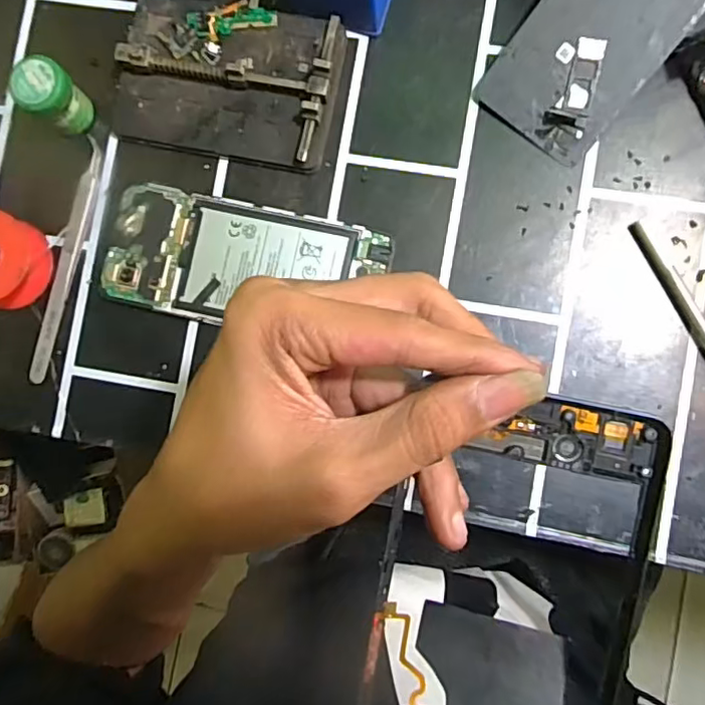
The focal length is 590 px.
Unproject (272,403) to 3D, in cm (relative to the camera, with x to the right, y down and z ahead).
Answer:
(-2.2, 1.4, 16.6)

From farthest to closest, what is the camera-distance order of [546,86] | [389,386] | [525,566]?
1. [525,566]
2. [546,86]
3. [389,386]

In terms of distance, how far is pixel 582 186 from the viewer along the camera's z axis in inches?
13.26

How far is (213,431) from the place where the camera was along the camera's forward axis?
0.549ft

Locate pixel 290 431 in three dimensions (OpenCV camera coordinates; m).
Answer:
(-0.017, 0.022, 0.167)

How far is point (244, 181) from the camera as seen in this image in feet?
1.162

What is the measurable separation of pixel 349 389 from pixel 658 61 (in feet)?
0.898

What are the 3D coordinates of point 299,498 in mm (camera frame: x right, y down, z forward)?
(-14, 40, 162)

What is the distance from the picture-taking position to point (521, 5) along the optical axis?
34.4 cm

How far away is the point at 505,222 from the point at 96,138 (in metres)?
0.251

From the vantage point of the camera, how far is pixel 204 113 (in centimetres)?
35.1

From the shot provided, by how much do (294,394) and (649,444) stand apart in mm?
105

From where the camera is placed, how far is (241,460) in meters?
0.165

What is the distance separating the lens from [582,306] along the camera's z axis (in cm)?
33.6

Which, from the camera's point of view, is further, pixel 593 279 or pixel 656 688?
pixel 656 688

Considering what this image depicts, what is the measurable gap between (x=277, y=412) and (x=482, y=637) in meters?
0.113

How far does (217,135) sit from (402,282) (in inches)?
8.56

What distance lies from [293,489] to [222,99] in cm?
27.2

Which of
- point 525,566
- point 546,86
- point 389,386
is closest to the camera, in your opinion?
point 389,386

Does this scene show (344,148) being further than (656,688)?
No

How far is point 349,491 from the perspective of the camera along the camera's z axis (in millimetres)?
160

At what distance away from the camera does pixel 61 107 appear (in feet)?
1.095

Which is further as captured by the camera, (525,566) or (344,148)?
(525,566)
